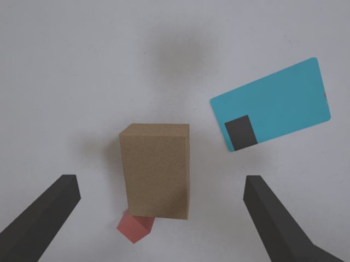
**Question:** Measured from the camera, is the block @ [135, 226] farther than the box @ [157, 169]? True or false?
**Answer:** true

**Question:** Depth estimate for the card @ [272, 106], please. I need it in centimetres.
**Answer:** 16.3

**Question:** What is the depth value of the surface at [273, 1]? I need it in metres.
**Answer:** 0.141

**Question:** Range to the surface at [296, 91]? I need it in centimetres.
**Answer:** 15.6

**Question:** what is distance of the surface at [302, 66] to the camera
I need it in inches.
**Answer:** 5.9

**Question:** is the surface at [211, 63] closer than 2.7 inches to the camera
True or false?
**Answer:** false

